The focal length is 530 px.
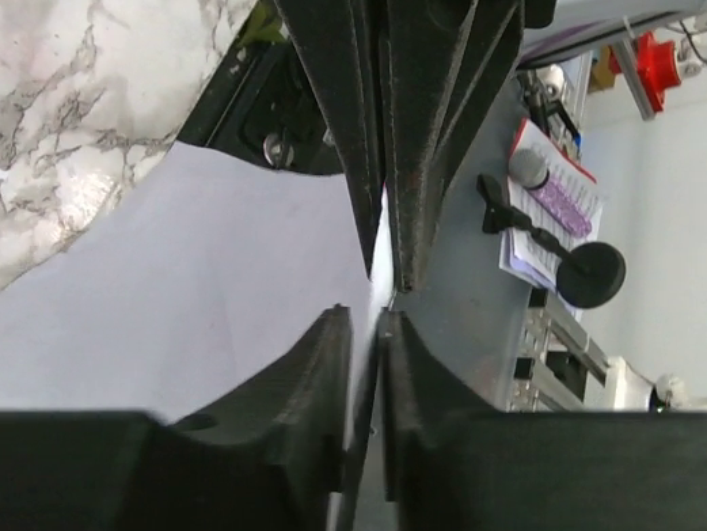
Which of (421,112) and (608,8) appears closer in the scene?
(421,112)

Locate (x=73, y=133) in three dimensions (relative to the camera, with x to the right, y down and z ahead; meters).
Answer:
(-0.177, -0.084, 0.346)

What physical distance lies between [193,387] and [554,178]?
0.62 m

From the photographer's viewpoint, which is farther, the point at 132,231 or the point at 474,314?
the point at 474,314

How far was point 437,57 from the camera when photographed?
0.10 meters

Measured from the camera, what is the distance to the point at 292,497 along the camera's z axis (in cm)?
6.7

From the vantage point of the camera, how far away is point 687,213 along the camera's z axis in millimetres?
2267

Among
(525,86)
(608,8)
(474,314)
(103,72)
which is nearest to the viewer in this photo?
(608,8)

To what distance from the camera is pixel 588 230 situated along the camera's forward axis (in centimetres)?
86.8

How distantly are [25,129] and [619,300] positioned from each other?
2392 mm

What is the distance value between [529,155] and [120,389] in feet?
1.94

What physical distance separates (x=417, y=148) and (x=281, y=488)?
7.9 cm

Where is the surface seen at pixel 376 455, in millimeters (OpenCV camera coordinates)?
(23, 185, 522)

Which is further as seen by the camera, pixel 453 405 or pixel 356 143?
pixel 356 143

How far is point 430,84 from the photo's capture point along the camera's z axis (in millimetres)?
106

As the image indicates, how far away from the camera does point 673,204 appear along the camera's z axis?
2333 mm

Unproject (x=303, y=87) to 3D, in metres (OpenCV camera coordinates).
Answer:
(-0.044, -0.157, 0.468)

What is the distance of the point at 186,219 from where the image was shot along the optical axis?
39.1cm

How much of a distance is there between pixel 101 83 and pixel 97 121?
2.6 cm

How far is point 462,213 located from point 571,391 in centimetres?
40.0

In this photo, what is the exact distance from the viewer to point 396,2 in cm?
9.6

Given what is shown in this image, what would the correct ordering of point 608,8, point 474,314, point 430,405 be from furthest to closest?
point 474,314, point 608,8, point 430,405

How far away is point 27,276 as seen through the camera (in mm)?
324
